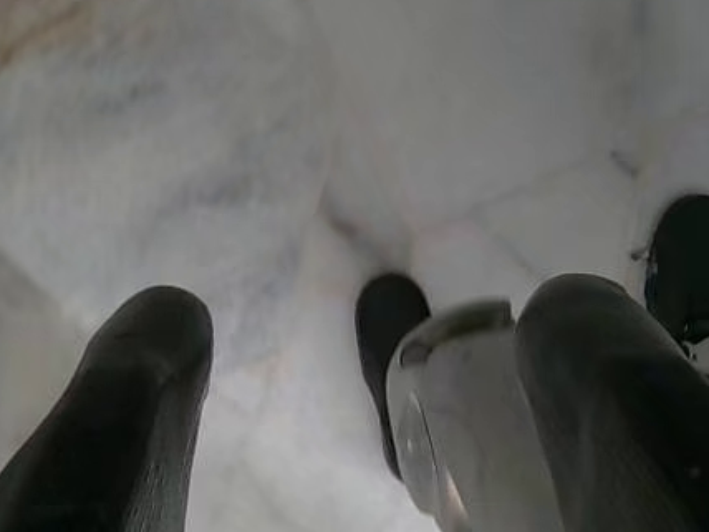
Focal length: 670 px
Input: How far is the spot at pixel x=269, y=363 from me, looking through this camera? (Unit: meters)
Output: 0.605
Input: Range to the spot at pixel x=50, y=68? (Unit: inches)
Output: 22.6
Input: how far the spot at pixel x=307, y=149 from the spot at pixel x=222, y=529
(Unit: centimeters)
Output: 36.5
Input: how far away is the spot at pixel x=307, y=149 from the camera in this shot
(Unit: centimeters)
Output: 59.2
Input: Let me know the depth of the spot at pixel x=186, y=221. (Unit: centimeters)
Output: 59.3
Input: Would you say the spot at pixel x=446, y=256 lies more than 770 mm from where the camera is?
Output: No
